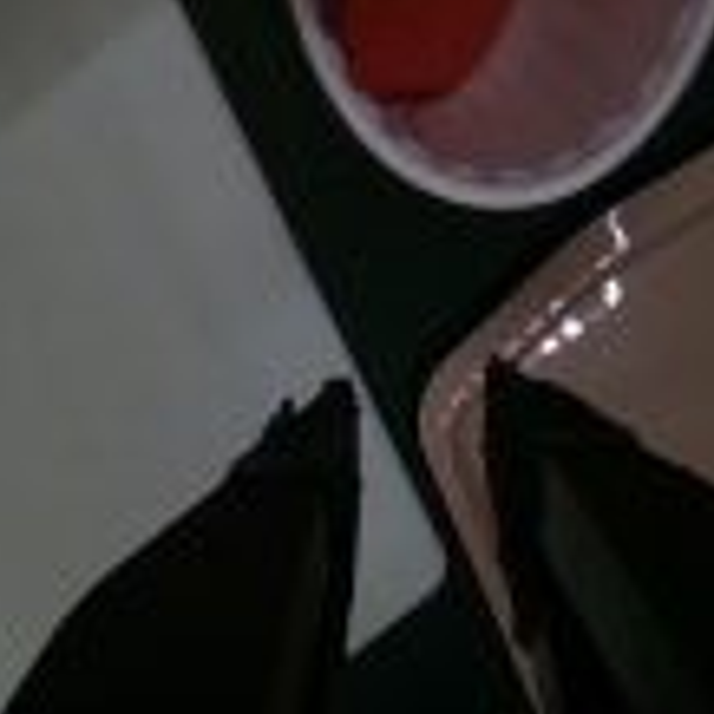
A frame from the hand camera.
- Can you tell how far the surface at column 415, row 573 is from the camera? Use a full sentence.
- Looking through the camera, the surface at column 415, row 573 is about 36.1 cm away.
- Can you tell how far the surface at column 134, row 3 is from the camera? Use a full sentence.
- Looking through the camera, the surface at column 134, row 3 is about 31.6 cm away.
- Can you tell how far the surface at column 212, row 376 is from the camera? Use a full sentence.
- Looking through the camera, the surface at column 212, row 376 is about 34.2 cm away.
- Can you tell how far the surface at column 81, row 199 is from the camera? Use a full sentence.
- Looking through the camera, the surface at column 81, row 199 is about 32.7 cm away.
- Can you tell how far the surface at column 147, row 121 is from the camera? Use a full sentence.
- Looking through the camera, the surface at column 147, row 121 is about 32.4 cm away.
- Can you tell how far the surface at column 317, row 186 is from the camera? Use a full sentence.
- Looking through the camera, the surface at column 317, row 186 is about 33.4 cm away.
